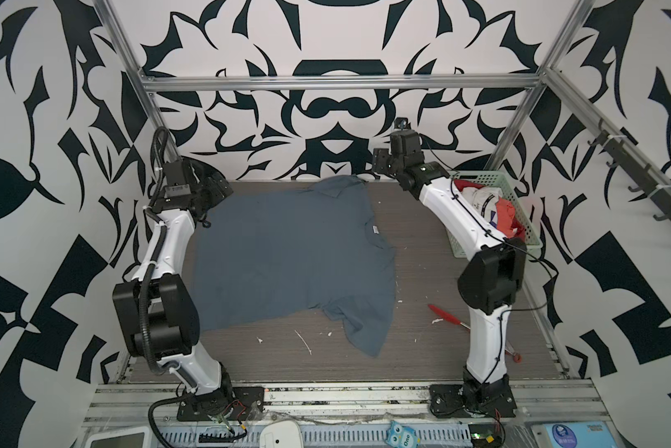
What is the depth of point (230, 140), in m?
1.13
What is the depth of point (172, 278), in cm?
46.6
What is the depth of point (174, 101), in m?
1.02
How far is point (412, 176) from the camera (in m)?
0.67
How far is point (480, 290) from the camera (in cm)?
54.4
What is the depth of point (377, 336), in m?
0.86
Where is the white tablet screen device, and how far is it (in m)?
(120, 444), 0.858 m
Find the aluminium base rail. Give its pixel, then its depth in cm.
(111, 403), 76.7 cm
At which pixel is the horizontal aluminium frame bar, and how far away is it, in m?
(143, 77), 0.936 m
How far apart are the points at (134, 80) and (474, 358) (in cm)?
115.8
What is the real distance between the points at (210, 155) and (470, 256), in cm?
96.7
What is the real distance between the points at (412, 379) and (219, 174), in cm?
71.8
